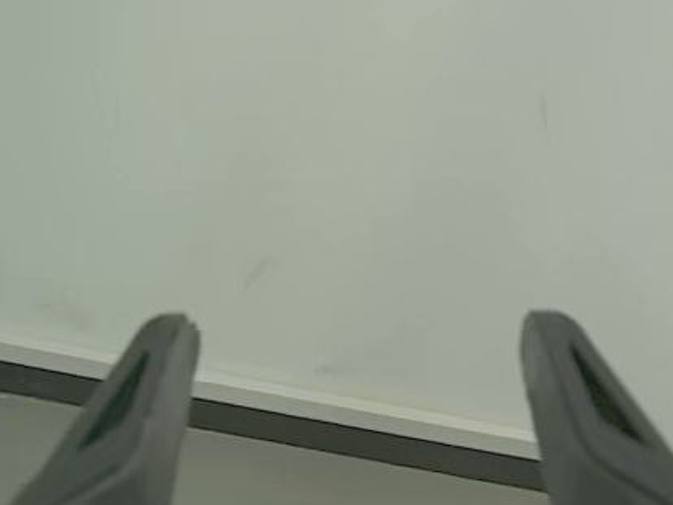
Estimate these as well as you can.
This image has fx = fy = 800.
Q1. What distance is pixel (75, 31) from the camera at? Answer in a sentence.
A1. The distance from the camera to pixel (75, 31) is 24.0 inches.

Q2. What distance is pixel (139, 175) from the camera at? Answer in a sentence.
A2. The distance from the camera to pixel (139, 175) is 26.1 inches.

Q3. What distance is pixel (441, 375) from the camera at? Answer in a sentence.
A3. The distance from the camera to pixel (441, 375) is 28.8 inches.

Q4. What distance is pixel (69, 303) from the camera at? Answer in a sentence.
A4. The distance from the camera to pixel (69, 303) is 28.9 inches.

Q5. What distance is pixel (196, 46) from the camera at? Answer in a sentence.
A5. The distance from the camera to pixel (196, 46) is 23.8 inches.

Q6. What distance is pixel (557, 247) from the camera at? Answer in a sentence.
A6. The distance from the camera to pixel (557, 247) is 25.8 inches.

Q7. Depth estimate for pixel (205, 5), please. Answer in a sentence.
A7. From the lens, pixel (205, 5) is about 23.2 inches away.

